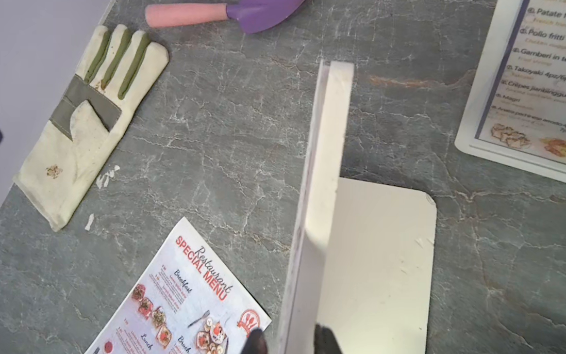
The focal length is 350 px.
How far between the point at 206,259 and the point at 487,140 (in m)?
0.27

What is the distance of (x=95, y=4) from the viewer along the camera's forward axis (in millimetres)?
518

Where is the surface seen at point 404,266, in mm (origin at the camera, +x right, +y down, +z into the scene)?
(99, 67, 287)

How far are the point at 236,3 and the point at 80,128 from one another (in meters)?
0.25

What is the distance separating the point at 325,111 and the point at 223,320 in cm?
28.5

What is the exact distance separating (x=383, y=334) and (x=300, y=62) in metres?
0.25

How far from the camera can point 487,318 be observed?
0.868ft

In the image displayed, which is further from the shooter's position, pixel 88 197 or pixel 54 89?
pixel 54 89

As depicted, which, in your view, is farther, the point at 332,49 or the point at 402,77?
the point at 332,49

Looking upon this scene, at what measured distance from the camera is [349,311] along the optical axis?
29.3cm

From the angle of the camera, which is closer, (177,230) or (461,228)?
(461,228)

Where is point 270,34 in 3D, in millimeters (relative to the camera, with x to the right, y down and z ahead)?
(-14, -152, 385)

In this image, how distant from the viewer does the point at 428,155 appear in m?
0.30

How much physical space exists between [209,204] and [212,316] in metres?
0.10

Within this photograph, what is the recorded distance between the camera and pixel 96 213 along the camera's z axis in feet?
1.40

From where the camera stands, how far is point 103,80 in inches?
18.02

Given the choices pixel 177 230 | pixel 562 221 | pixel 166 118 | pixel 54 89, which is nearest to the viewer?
pixel 562 221

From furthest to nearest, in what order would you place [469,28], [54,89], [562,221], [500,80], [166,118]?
[54,89]
[166,118]
[469,28]
[562,221]
[500,80]

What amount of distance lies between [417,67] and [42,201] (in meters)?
0.48

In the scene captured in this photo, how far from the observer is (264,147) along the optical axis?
359mm

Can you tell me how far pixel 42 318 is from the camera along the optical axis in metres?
0.42

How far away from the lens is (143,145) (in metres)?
0.42

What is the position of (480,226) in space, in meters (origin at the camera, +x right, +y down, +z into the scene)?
(0.157, 0.036, 0.277)
